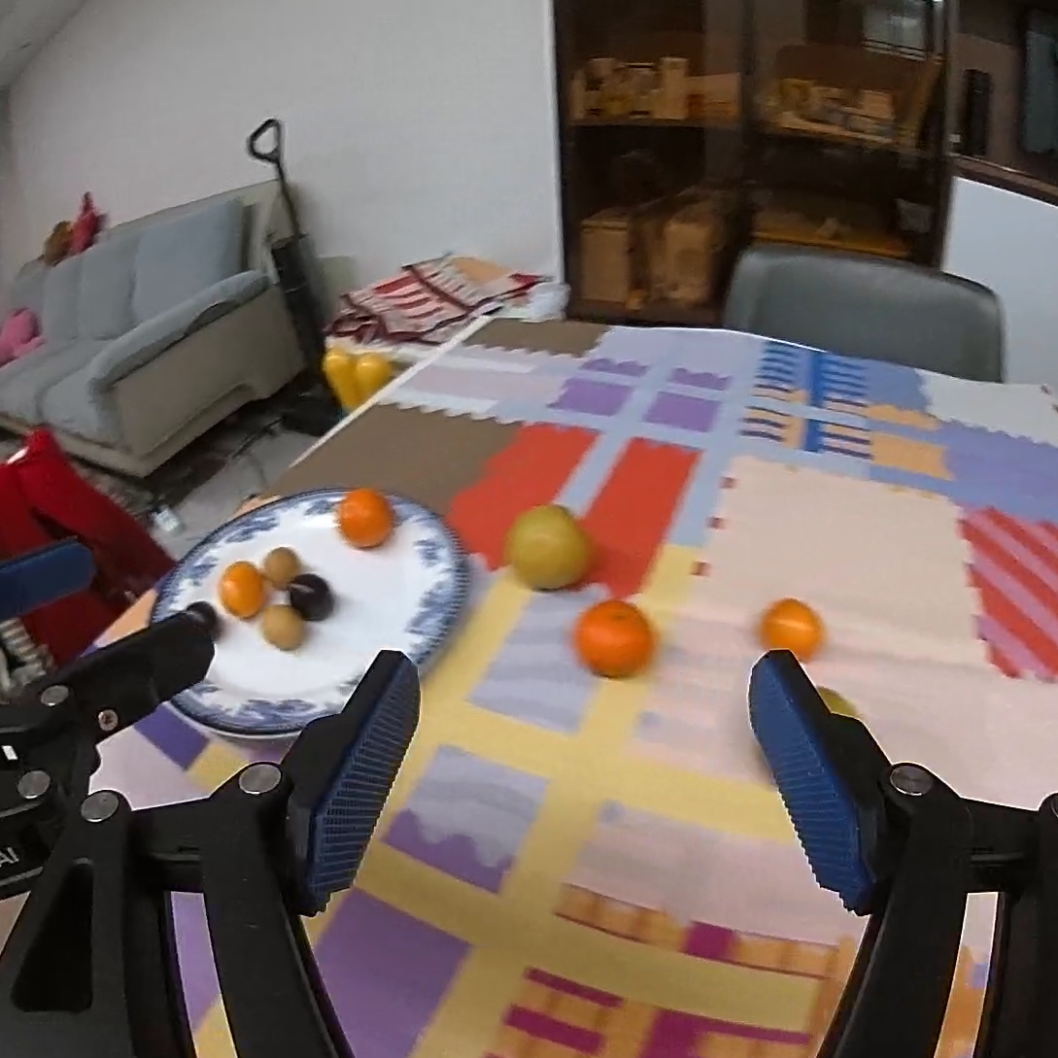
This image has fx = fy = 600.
Query: Considering the gripper fingers open to 0.02 m, is the orange at (615, 636) too wide to fit between them?
A) Yes B) No
Result: A
Query: From what you can see, is the green fruit at (545, 545) too wide to fit between fingers opened to 0.084 m?
A) Yes B) No
Result: B
Query: How do I get the green fruit at (545, 545) to the location of the orange at (615, 636)? Answer in camera directions: left/right, up/down, forward/back.
A) left: 0.037 m, then down: 0.042 m, then back: 0.044 m B) right: 0.037 m, then down: 0.042 m, then back: 0.044 m C) right: 0.037 m, then up: 0.042 m, then back: 0.044 m D) left: 0.037 m, then up: 0.042 m, then back: 0.044 m
Result: B
